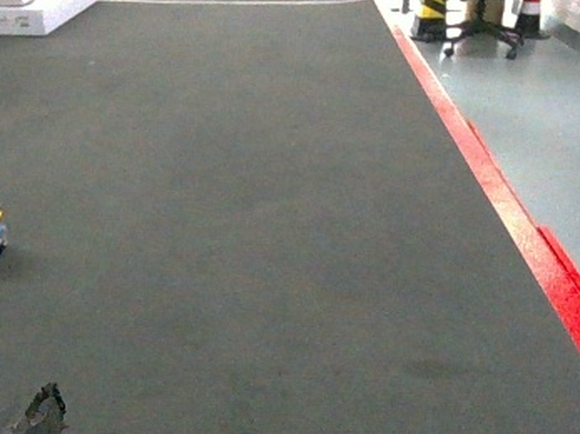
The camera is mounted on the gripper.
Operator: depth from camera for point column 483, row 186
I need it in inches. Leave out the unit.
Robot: 27.0
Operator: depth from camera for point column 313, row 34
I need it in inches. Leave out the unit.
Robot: 47.4
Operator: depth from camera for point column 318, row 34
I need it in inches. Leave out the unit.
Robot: 47.4
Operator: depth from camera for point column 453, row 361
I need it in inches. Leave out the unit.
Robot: 17.1
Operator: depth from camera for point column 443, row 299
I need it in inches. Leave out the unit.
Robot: 19.6
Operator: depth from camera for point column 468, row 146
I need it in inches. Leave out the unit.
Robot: 30.6
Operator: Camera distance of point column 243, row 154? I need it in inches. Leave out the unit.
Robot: 29.1
